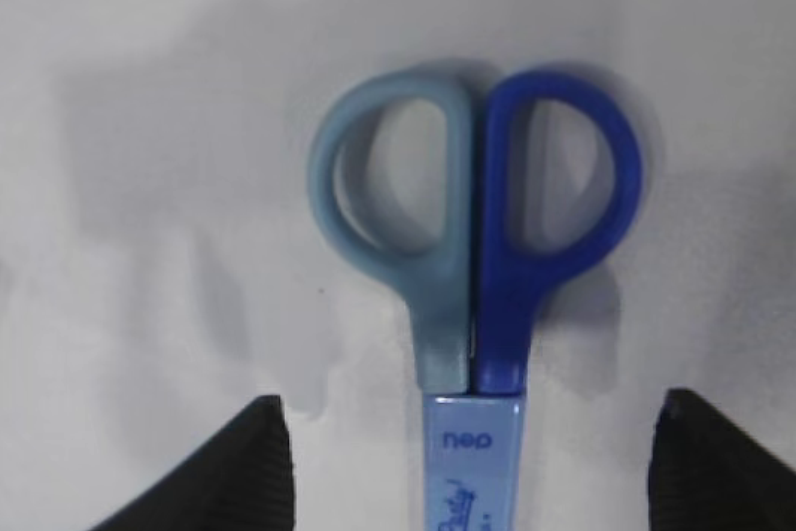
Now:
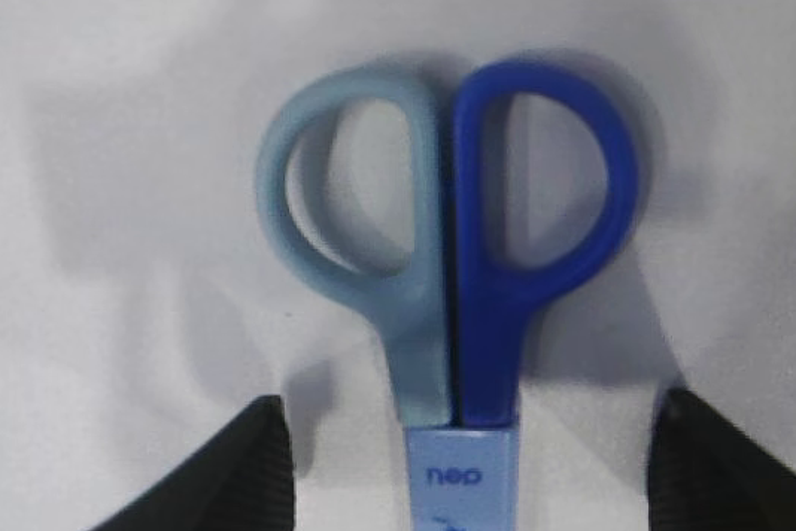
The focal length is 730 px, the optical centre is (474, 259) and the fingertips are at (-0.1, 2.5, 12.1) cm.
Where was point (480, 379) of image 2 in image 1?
[496, 351]
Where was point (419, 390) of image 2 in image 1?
[440, 359]
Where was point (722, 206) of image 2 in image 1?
[711, 203]
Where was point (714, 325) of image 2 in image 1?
[700, 309]
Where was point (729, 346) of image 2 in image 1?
[712, 329]
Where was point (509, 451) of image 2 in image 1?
[517, 417]
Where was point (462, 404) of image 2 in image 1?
[478, 374]
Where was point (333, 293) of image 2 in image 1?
[368, 269]
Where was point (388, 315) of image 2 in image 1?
[416, 290]
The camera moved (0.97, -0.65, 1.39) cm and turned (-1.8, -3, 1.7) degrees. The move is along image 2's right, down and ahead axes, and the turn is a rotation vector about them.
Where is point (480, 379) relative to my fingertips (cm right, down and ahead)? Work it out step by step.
Same point in image 1: (496, 351)
Lens distortion: small
With the camera's turn undone = (496, 351) rotated by (1.8, 3, -1.7) degrees = (537, 327)
Parallax in x = 537 - 480 = 57 px
Pixels from centre = 537 - 474 = 63 px
Depth = (focal length * move right - pixels from centre * move ahead) / parallax = (730 * 0.97 - 63 * 1.39) / 57 = (708.1 - 87.57) / 57 = 620.53 / 57 = 10.9 cm
Right of the camera = (x - centre x) * depth / focal length = (480 - 474) * 10.9 / 730 = 0.1 cm
Down from the camera = (y - centre y) * depth / focal length = (379 - 259) * 10.9 / 730 = 1.8 cm
Offset = (right, down, depth) - fingertips = (0.1, 1.8, 10.9) - (-0.1, 2.5, 12.1) = (0.2, -0.7, -1.2) cm
Between the fingers? maybe
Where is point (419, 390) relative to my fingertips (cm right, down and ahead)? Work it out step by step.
Same point in image 1: (440, 359)
Lens distortion: small
With the camera's turn undone = (440, 359) rotated by (1.8, 3, -1.7) degrees = (481, 336)
Parallax in x = 481 - 419 = 62 px
Pixels from centre = 481 - 474 = 7 px
Depth = (focal length * move right - pixels from centre * move ahead) / parallax = (730 * 0.97 - 7 * 1.39) / 62 = (708.1 - 9.73) / 62 = 698.37 / 62 = 11.3 cm
Right of the camera = (x - centre x) * depth / focal length = (419 - 474) * 11.3 / 730 = -0.9 cm
Down from the camera = (y - centre y) * depth / focal length = (390 - 259) * 11.3 / 730 = 2.0 cm
Offset = (right, down, depth) - fingertips = (-0.9, 2.0, 11.3) - (-0.1, 2.5, 12.1) = (-0.8, -0.5, -0.8) cm
Between the fingers? yes
